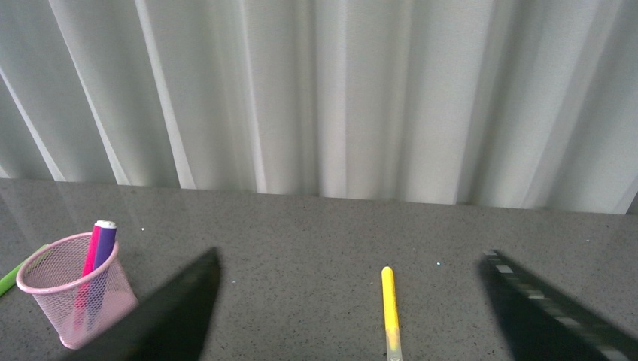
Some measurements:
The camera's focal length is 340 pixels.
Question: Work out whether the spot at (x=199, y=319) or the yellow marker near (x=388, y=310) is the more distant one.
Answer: The yellow marker near (x=388, y=310)

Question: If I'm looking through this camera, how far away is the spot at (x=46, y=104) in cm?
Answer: Around 68.8 centimeters

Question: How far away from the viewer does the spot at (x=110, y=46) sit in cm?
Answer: Around 60.9 centimeters

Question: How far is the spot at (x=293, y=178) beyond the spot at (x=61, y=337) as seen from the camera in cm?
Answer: Around 32.4 centimeters

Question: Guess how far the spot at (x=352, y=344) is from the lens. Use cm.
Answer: Around 39.9 centimeters

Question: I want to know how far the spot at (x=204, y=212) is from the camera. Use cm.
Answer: Around 65.9 centimeters

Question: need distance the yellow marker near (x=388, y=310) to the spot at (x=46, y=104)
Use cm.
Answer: Around 78.4 centimeters

